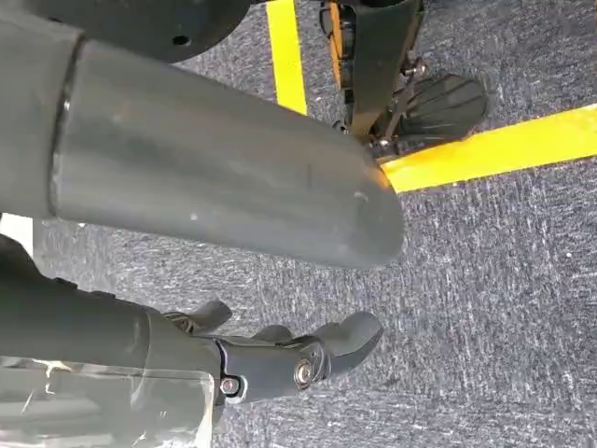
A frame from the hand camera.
**Estimate depth: the surface at (534, 329).
A. 51 centimetres B. 74 centimetres**
A. 51 centimetres

**Estimate depth: the surface at (555, 145).
A. 50 centimetres B. 105 centimetres C. 12 centimetres D. 24 centimetres**
A. 50 centimetres

**Estimate depth: the surface at (414, 225).
A. 59 centimetres B. 104 centimetres**
A. 59 centimetres

**Estimate depth: the surface at (390, 315).
A. 34 centimetres B. 61 centimetres**
B. 61 centimetres

**Estimate depth: the surface at (478, 333).
A. 55 centimetres B. 105 centimetres**
A. 55 centimetres

**Estimate depth: the surface at (254, 68).
A. 123 centimetres B. 76 centimetres**
B. 76 centimetres

**How far does the surface at (443, 235) lie from the point of view of this shot?
A. 34 centimetres B. 57 centimetres**
B. 57 centimetres

**how far is it the surface at (443, 235) to the surface at (414, 225)
A. 4 centimetres B. 3 centimetres**
A. 4 centimetres

